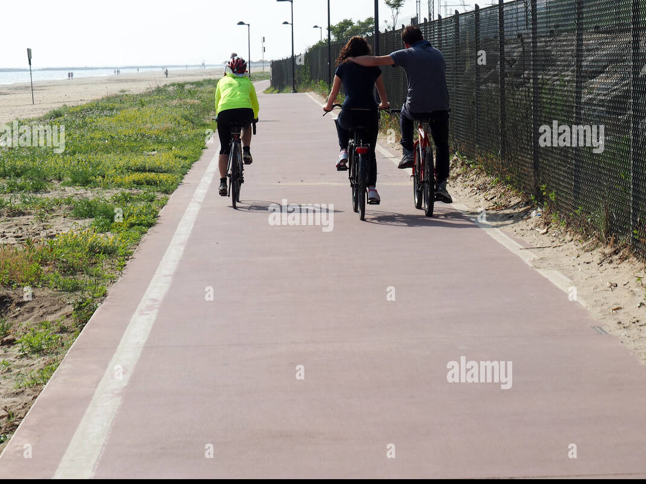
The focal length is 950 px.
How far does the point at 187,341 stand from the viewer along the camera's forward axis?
6.51 m

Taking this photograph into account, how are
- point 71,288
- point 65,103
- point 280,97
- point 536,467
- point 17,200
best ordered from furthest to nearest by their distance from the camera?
point 65,103 > point 280,97 > point 17,200 > point 71,288 > point 536,467

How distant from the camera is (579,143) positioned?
960 cm

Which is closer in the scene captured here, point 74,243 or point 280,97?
point 74,243

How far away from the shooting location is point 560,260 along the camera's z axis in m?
8.84

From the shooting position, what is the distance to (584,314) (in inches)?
275

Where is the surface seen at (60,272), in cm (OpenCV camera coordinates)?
(-237, 28, 856)

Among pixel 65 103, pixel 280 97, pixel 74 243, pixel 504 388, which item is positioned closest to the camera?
pixel 504 388

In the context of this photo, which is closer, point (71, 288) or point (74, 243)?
point (71, 288)

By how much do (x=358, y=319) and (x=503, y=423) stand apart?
217cm

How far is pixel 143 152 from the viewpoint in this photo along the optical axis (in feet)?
64.9

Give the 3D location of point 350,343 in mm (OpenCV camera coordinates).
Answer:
(186, 677, 6368)

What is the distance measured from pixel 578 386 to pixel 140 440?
8.10 ft

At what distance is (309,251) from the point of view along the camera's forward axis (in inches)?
373

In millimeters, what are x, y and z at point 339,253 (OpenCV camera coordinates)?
(160, 110, 9381)

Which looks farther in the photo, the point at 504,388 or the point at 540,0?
the point at 540,0

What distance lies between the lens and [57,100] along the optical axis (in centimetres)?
7331

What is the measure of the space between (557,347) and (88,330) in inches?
128

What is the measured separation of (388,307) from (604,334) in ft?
5.32

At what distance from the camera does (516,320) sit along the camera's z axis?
270 inches

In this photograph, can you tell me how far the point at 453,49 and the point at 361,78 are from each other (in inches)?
209

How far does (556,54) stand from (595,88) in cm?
131

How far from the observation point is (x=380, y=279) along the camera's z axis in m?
8.18
